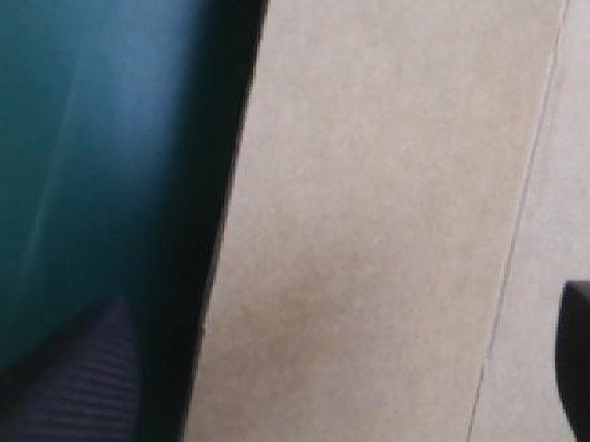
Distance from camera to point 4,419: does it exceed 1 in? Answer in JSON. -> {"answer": true}
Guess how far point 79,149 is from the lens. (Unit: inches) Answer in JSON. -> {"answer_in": 5.8}
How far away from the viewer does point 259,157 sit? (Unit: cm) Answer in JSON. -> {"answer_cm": 13.3}
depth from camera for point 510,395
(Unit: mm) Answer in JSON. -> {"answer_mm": 203}
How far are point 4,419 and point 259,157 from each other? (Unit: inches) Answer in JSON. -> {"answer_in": 2.6}
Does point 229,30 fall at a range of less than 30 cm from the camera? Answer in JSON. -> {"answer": true}
